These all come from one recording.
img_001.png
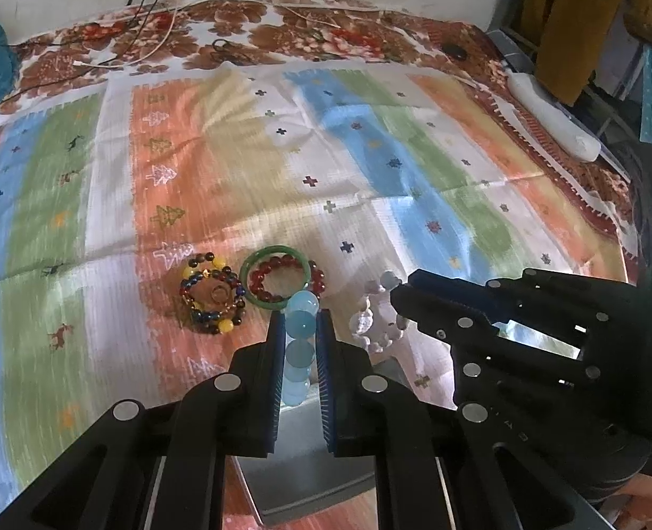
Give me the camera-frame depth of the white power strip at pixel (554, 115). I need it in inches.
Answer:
about 30.1 inches
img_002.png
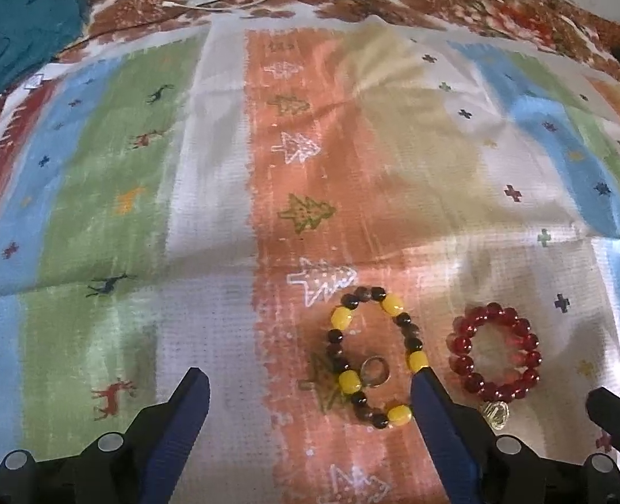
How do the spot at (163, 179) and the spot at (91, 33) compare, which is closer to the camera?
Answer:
the spot at (163, 179)
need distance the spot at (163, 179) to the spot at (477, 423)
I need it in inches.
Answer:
about 10.9 inches
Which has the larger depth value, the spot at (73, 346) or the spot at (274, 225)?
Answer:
the spot at (274, 225)
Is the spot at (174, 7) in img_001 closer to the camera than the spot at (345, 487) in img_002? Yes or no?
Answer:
no
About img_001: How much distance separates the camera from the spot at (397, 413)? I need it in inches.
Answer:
about 2.8 inches
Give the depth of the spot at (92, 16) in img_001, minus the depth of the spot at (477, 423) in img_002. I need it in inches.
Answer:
17.5 inches
